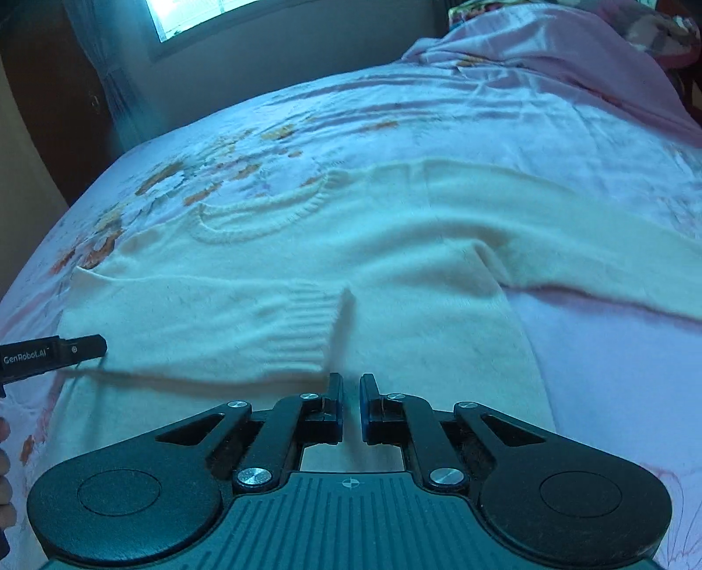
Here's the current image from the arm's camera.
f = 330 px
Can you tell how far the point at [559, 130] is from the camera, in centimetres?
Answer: Looks like 32.4 centimetres.
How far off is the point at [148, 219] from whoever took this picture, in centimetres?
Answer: About 38.9 centimetres from the camera.
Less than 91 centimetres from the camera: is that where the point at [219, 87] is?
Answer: Nope.
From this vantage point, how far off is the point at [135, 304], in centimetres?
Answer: It's 25.5 centimetres away.
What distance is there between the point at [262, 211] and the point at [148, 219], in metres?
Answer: About 0.210 metres apart.
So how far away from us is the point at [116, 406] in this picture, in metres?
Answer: 0.180 metres from the camera.
